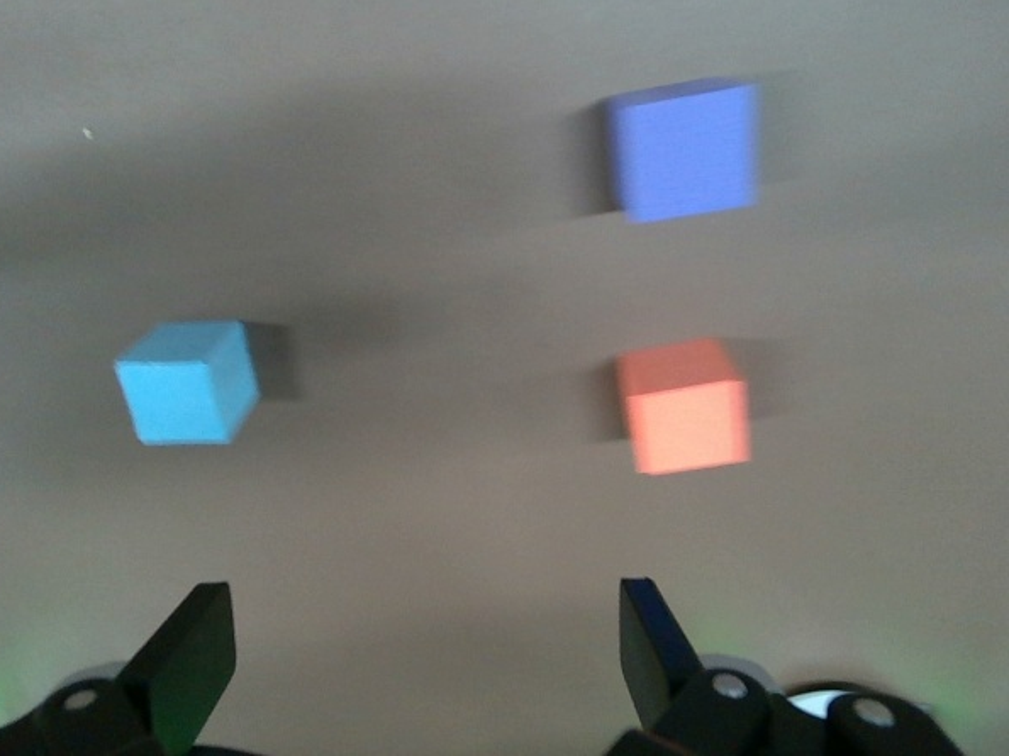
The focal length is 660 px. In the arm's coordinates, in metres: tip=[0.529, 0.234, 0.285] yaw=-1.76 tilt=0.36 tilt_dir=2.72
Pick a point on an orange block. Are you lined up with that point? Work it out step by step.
Orange block: pixel (682, 390)
Spot straight below the gripper: (486, 244)
Error right in the picture ≈ 0.122 m
Error up in the picture ≈ -0.071 m
Picture right, in the arm's axes = (cos(yaw), sin(yaw)) = (cos(-1.76), sin(-1.76)) = (-0.188, -0.982)
Picture up, in the arm's axes = (-sin(yaw), cos(yaw)) = (0.982, -0.188)
Move = error right · picture right + error up · picture up = 0.122 · (-0.188, -0.982) + (-0.071) · (0.982, -0.188) = (-0.093, -0.106) m
Goal = tip + move = (0.529, 0.234) + (-0.093, -0.106) = (0.436, 0.128) m
Distance to move = √((-0.093)² + (-0.106)²) = 0.141 m
Lined up (within 0.02 m)? 0.141 ≥ 0.02, so no
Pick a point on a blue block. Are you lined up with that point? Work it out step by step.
Blue block: pixel (189, 387)
Spot straight below the gripper: (486, 244)
Error right in the picture ≈ -0.180 m
Error up in the picture ≈ -0.074 m
Picture right, in the arm's axes = (cos(yaw), sin(yaw)) = (cos(-1.76), sin(-1.76)) = (-0.188, -0.982)
Picture up, in the arm's axes = (-sin(yaw), cos(yaw)) = (0.982, -0.188)
Move = error right · picture right + error up · picture up = -0.180 · (-0.188, -0.982) + (-0.074) · (0.982, -0.188) = (-0.039, 0.191) m
Goal = tip + move = (0.529, 0.234) + (-0.039, 0.191) = (0.490, 0.425) m
Distance to move = √((-0.039)² + 0.191²) = 0.195 m
Lined up (within 0.02 m)? 0.195 ≥ 0.02, so no
